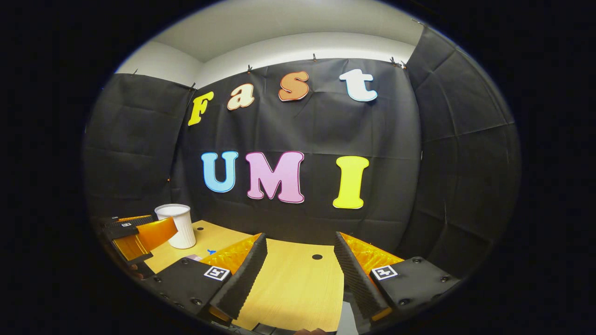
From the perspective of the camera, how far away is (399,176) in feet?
2.20

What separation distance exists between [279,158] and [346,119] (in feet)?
1.50

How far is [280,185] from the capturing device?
849 millimetres

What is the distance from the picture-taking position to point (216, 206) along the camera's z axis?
38.88 inches

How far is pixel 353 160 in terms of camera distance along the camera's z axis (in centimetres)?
74.5

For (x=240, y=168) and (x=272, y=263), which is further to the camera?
(x=240, y=168)

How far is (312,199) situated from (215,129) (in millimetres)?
922

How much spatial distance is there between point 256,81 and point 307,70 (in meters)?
0.38

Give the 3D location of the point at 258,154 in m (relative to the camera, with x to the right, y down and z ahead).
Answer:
(-0.249, -0.117, 0.881)

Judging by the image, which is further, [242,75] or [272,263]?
[242,75]

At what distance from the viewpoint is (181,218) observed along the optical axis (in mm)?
529

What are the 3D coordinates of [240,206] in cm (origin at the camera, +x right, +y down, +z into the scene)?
(-39.1, 26.9, 92.6)

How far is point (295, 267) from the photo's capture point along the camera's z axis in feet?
1.86

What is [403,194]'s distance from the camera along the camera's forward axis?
0.66 meters

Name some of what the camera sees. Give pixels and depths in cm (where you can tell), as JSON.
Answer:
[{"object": "bin", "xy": [177, 225], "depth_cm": 49.3}, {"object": "small blue scrap", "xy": [212, 251]}]

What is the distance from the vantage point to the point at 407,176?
655 millimetres

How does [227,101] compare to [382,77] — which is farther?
[227,101]

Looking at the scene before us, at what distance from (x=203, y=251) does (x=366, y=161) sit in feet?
3.35
